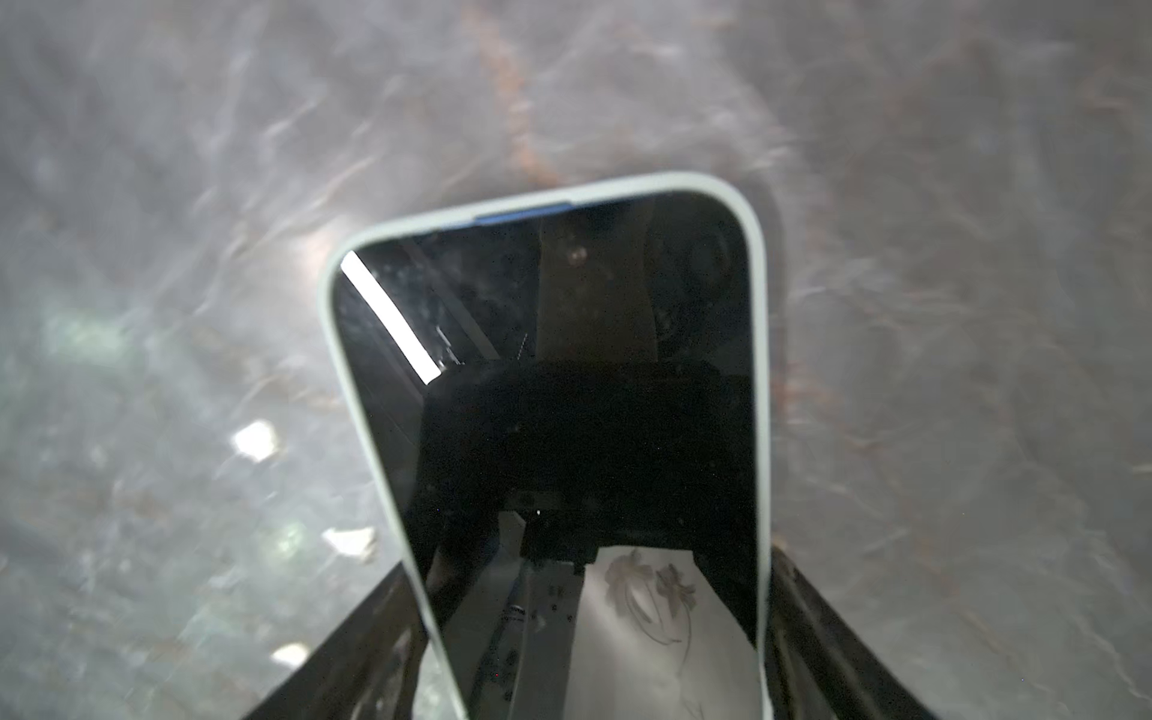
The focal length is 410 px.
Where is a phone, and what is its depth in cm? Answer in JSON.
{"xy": [549, 328], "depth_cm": 7.9}
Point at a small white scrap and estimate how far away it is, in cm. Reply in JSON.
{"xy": [354, 543], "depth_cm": 9.5}
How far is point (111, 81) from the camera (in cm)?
6.8
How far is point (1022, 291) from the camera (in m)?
0.078
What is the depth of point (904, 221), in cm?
7.5
